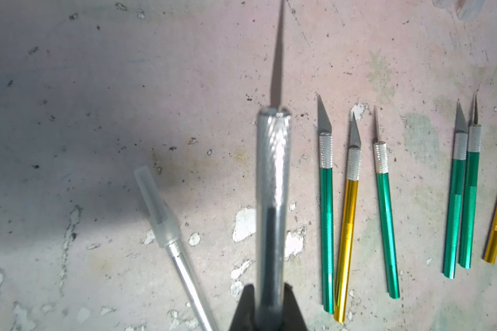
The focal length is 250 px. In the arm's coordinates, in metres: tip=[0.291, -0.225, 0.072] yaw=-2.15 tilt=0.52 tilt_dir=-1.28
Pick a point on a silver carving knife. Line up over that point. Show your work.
Silver carving knife: pixel (272, 168)
Going straight down, the gripper lands at: (232, 226)
Offset right in the image ≈ -0.004 m
Offset up in the image ≈ 0.044 m
Image right, in the arm's axes = (cos(yaw), sin(yaw)) = (cos(-2.15), sin(-2.15)) = (-0.547, -0.837)
Image up, in the arm's axes = (-sin(yaw), cos(yaw)) = (0.837, -0.547)
Move = offset right · image right + offset up · image up = -0.004 · (-0.547, -0.837) + 0.044 · (0.837, -0.547) = (0.039, -0.021) m
New position = tip + move = (0.291, -0.225) + (0.039, -0.021) = (0.330, -0.246) m
Length of the move = √(0.039² + (-0.021)²) = 0.044 m
Lined up before moving (within 0.02 m)? 0.044 ≥ 0.02, so no
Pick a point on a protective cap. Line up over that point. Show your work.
Protective cap: pixel (155, 207)
Going straight down, the gripper lands at: (232, 226)
Offset right in the image ≈ -0.041 m
Offset up in the image ≈ 0.015 m
Image right, in the arm's axes = (cos(yaw), sin(yaw)) = (cos(-2.15), sin(-2.15)) = (-0.547, -0.837)
Image up, in the arm's axes = (-sin(yaw), cos(yaw)) = (0.837, -0.547)
Move = offset right · image right + offset up · image up = -0.041 · (-0.547, -0.837) + 0.015 · (0.837, -0.547) = (0.035, 0.026) m
New position = tip + move = (0.291, -0.225) + (0.035, 0.026) = (0.326, -0.199) m
Length of the move = √(0.035² + 0.026²) = 0.044 m
Lined up before moving (within 0.02 m)? 0.044 ≥ 0.02, so no
